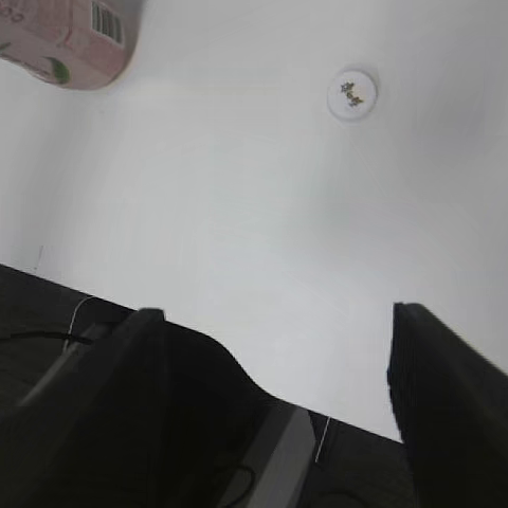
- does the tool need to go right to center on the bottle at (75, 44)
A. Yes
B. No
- B.
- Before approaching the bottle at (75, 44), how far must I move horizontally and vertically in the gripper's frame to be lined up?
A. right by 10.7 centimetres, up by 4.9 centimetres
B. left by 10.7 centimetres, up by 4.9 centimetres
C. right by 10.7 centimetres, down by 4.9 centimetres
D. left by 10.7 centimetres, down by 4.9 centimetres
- B.
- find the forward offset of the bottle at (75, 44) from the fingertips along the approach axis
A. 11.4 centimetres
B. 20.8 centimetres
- B.
